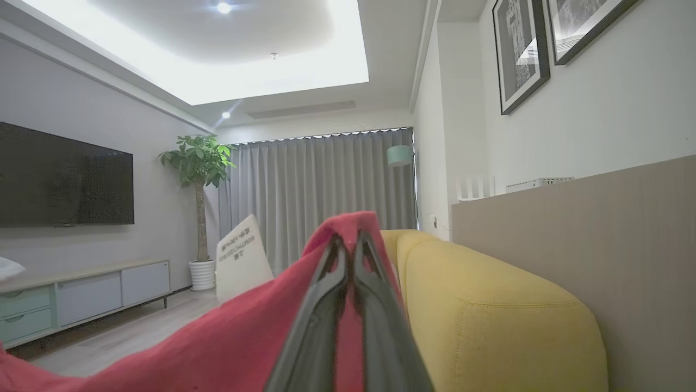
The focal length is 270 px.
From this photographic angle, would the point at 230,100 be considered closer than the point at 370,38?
No

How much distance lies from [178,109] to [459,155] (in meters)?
3.513

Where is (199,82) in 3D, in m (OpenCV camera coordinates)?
(-1.794, -1.636, 3.183)

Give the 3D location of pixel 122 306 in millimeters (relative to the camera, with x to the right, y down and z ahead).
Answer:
(-1938, 758, 2235)

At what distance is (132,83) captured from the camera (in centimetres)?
275.8

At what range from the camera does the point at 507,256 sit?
931mm

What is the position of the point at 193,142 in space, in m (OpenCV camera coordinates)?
(-1.941, -0.939, 3.320)

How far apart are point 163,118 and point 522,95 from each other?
3736mm

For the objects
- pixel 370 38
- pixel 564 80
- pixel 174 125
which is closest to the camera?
pixel 564 80

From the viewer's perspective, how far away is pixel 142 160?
9.574 feet

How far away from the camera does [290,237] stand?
4.060 meters

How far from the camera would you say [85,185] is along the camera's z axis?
2.227 meters

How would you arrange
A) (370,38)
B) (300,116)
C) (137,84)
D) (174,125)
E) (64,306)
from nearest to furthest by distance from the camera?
(64,306)
(370,38)
(137,84)
(174,125)
(300,116)

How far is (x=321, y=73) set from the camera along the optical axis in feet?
10.298

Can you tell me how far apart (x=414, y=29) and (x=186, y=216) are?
338.5 centimetres

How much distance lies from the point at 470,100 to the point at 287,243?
309.2 centimetres

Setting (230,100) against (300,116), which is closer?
(230,100)

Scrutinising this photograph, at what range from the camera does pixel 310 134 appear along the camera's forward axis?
403.2 cm

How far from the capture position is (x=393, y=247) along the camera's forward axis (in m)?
2.769

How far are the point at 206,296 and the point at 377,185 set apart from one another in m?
2.614

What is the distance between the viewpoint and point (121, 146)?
105.23 inches

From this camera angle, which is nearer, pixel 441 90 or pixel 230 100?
pixel 441 90

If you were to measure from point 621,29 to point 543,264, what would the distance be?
2.276 feet
